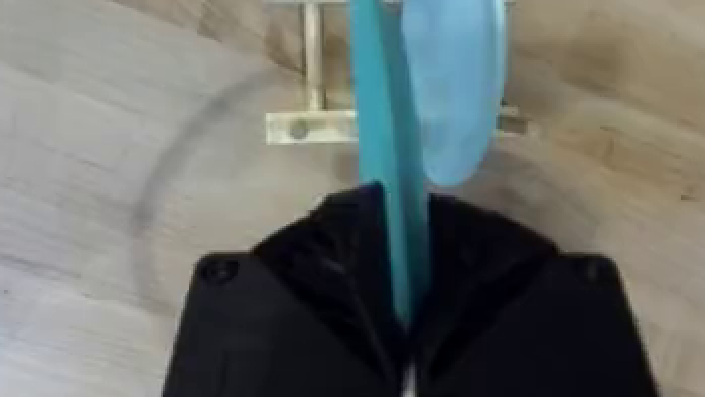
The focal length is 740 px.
real distance the dish rack at (317, 61) to the light blue plate at (456, 47) - 9 cm.
the light blue plate at (456, 47) z-depth - 30 cm.
viewer distance to the dish rack at (317, 61) - 36 cm.
range to the spot at pixel (196, 49) - 36 cm.
lens-to-spot at pixel (542, 31) distance - 38 cm.
depth at the spot at pixel (242, 236) - 38 cm.
sensor-to-spot at pixel (13, 123) distance - 36 cm.
